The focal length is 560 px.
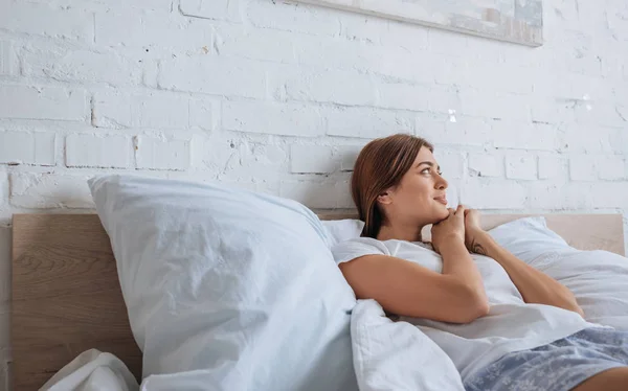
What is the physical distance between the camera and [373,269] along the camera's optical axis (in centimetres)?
106

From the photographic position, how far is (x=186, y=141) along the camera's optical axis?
1.23 m

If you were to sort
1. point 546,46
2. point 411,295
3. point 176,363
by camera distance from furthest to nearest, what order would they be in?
point 546,46, point 411,295, point 176,363

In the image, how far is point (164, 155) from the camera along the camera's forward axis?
3.98ft

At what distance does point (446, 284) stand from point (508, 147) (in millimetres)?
806

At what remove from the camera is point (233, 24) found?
1304 millimetres

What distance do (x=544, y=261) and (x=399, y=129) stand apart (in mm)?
500

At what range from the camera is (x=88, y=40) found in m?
1.16

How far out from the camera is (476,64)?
5.38ft

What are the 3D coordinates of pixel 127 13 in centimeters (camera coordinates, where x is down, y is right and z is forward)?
(-39, -40, 119)

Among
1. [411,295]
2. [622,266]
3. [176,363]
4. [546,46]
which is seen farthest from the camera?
[546,46]

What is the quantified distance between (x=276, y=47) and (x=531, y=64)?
0.85 metres

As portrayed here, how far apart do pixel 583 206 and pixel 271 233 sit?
126 centimetres

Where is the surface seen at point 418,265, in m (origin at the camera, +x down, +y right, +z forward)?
(0.13, 0.20, 1.07)

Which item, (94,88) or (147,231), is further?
(94,88)

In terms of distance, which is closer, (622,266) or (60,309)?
(60,309)

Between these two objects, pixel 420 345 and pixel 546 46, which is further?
pixel 546 46

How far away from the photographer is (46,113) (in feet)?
3.64

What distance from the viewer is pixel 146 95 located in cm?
120

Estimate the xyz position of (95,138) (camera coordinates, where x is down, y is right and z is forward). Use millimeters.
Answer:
(-117, -448, 1147)

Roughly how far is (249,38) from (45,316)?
2.44 ft

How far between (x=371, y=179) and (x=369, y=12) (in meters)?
0.46

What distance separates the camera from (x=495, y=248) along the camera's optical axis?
4.10ft
